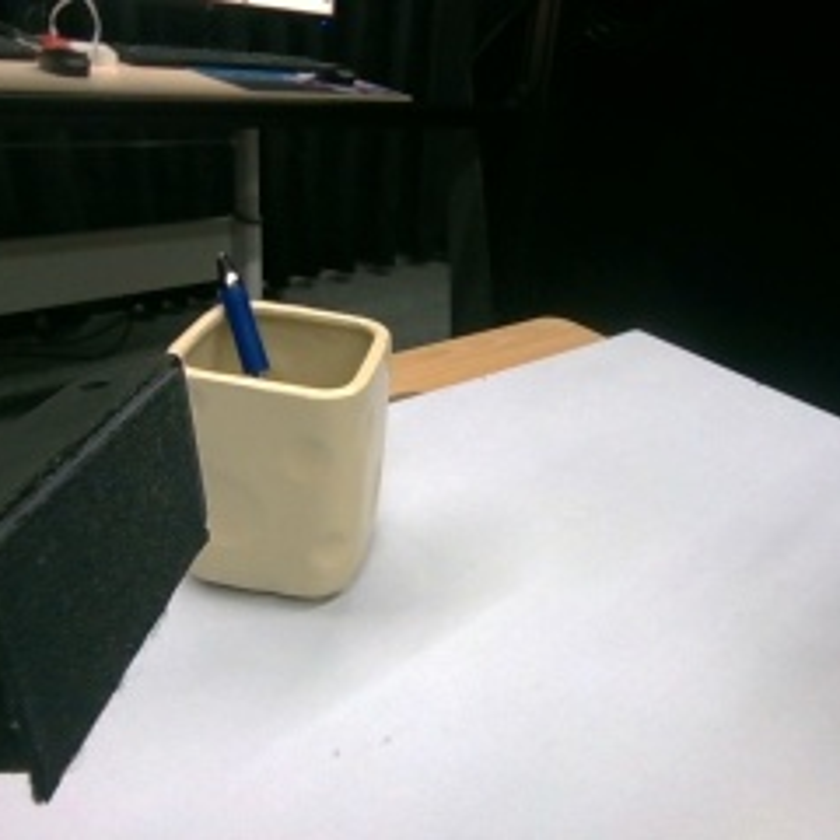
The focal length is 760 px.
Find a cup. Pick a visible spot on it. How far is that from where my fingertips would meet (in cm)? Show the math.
Where the fingertips would meet: at (527, 388), depth ≈ 10.8 cm
Cup: at (281, 453), depth ≈ 29.4 cm
Forward = object depth − fingertip depth = 29.4 − 10.8 = 18.6 cm
Right of the fingertips ≈ -8.7 cm
Down from the fingertips ≈ 1.7 cm
Straight-line distance = √(forward² + right² + down²) = √(18.6² + (-8.7)² + 1.7²) = 20.6 cm
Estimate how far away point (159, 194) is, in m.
2.01
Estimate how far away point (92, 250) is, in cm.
159.1
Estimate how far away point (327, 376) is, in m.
0.36
